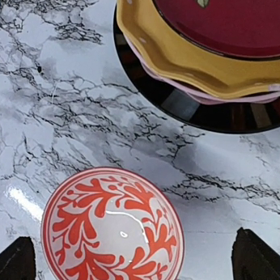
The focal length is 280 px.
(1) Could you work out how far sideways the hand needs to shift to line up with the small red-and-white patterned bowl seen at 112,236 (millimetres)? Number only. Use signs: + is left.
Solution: +16
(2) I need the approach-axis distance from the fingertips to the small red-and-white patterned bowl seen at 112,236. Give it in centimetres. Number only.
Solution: 9.6
